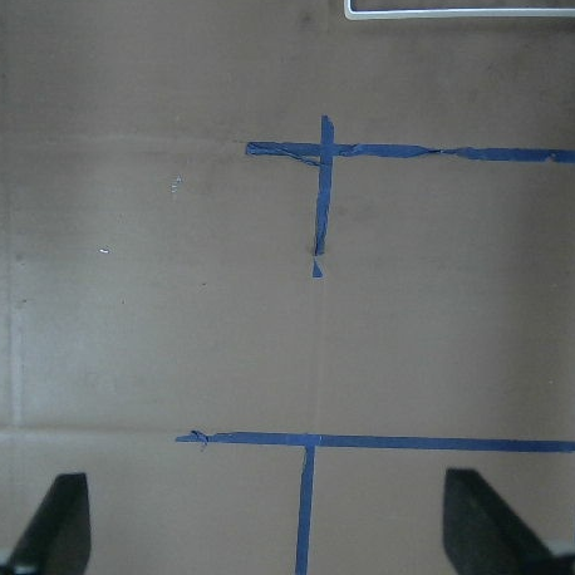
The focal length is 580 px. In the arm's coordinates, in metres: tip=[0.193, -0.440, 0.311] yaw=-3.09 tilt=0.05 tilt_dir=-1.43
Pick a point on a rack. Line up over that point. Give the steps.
Rack: pixel (468, 14)
Spot straight below the gripper: (237, 320)
Offset right in the picture ≈ 0.182 m
Offset up in the picture ≈ 0.235 m
Picture right, in the arm's axes = (cos(yaw), sin(yaw)) = (cos(-3.09), sin(-3.09)) = (-0.999, -0.052)
Picture up, in the arm's axes = (-sin(yaw), cos(yaw)) = (0.052, -0.999)
Move = offset right × picture right + offset up × picture up = 0.182 × (-0.999, -0.052) + 0.235 × (0.052, -0.999) = (-0.170, -0.244) m
Target = tip + move = (0.193, -0.440) + (-0.170, -0.244) = (0.023, -0.684) m
Distance to move = √((-0.170)² + (-0.244)²) = 0.297 m
Lined up already (within 0.02 m)? 0.297 ≥ 0.02, so no
